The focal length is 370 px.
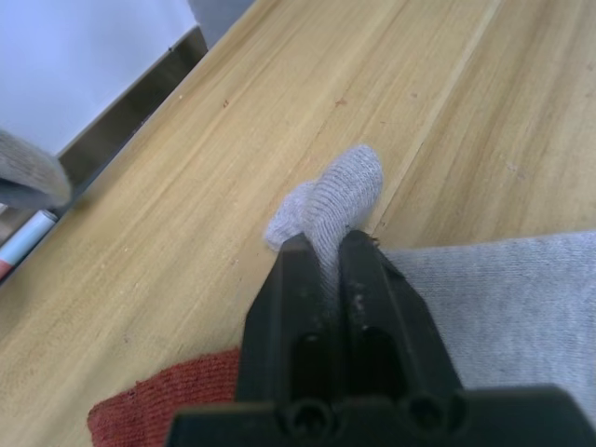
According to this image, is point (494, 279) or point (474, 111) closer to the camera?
point (494, 279)

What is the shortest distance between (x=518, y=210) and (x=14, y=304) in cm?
16.7

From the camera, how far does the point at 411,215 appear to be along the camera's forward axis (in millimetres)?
117

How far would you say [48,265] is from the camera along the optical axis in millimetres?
126

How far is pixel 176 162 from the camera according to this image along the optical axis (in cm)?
13.8

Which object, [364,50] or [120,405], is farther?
[364,50]

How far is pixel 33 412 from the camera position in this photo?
4.20 inches

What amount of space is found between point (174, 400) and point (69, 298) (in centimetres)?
5.6

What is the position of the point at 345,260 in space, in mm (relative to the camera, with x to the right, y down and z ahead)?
(10, 8, 82)

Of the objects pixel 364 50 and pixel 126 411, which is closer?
pixel 126 411

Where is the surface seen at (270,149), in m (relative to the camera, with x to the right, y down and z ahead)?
(-0.011, -0.027, 0.137)

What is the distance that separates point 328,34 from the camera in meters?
0.158

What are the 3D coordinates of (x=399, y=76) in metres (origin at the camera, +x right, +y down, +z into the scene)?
(0.039, -0.058, 0.146)

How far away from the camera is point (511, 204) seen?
0.116 metres

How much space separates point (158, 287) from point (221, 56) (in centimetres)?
10.2

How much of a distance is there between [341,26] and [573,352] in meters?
0.146

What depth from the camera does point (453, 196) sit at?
0.393 feet

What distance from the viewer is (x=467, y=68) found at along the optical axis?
143 mm

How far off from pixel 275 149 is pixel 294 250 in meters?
0.061

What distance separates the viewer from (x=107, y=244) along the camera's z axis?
0.415 feet

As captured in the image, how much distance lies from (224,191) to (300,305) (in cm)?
7.2
